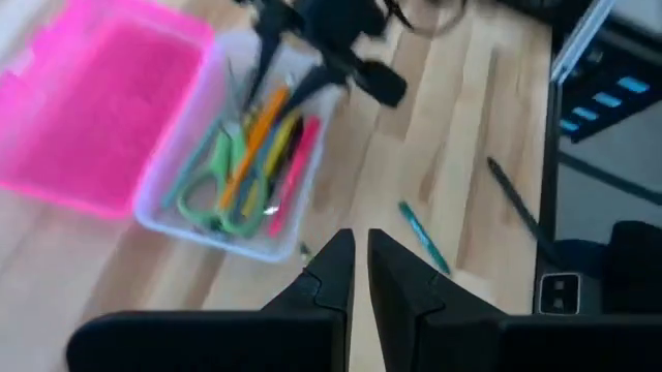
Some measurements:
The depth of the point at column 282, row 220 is 13.1in.
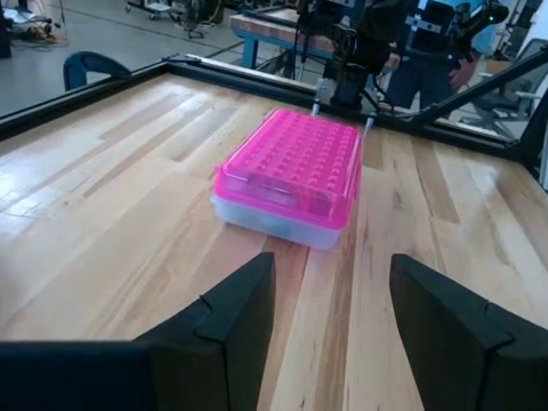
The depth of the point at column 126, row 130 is 20.6in.
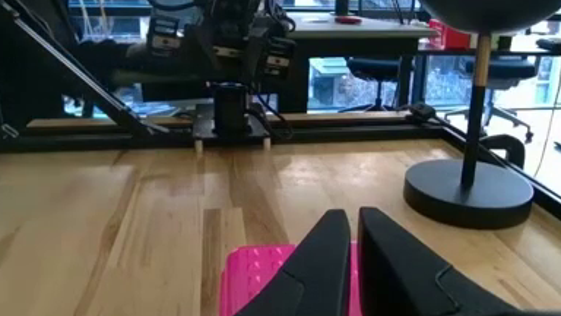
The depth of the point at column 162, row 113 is 32.9in.
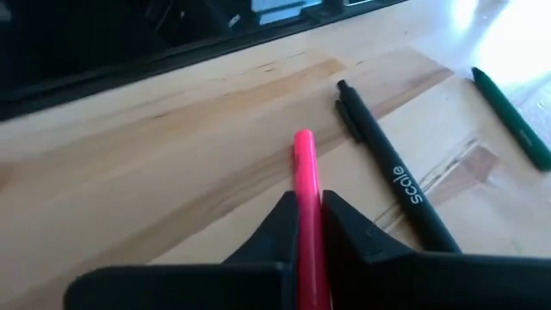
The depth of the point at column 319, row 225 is 3.6in.
